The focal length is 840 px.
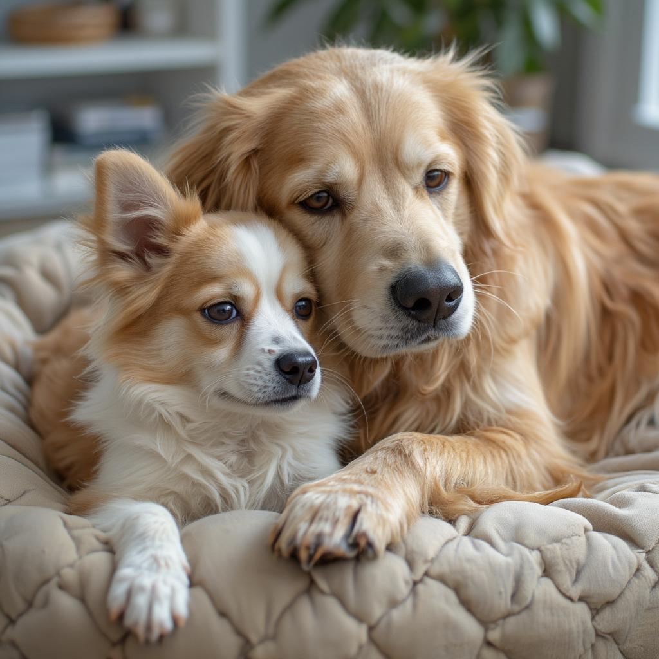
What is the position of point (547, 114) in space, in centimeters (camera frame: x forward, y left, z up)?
(386, -100, 99)

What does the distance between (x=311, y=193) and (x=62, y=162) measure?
84.3 inches

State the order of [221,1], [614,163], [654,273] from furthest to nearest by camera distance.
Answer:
[614,163]
[221,1]
[654,273]

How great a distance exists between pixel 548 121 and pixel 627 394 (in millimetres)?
2530

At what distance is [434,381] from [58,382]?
0.73 meters

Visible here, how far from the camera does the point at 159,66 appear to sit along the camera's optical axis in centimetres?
321

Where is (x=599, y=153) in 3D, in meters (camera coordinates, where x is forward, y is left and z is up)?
(3.72, -1.20, 0.78)

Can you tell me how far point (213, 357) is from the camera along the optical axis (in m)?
1.29

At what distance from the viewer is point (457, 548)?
1154 mm

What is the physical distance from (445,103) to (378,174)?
23 centimetres

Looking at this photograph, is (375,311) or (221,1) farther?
(221,1)

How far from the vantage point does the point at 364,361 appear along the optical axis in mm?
1500

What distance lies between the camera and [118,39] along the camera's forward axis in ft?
10.7

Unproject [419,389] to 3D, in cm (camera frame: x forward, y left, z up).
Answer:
(154, -17, -11)

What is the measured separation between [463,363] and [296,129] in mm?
527

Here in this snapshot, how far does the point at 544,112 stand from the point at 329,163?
7.89 feet

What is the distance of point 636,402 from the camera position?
1786mm

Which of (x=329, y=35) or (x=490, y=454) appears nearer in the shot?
(x=490, y=454)

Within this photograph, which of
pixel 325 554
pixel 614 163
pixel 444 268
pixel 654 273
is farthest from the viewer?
pixel 614 163

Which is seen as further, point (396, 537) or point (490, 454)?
point (490, 454)

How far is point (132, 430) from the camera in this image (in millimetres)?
1353

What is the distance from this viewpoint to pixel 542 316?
1.66 metres

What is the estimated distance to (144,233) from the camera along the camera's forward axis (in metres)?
1.37
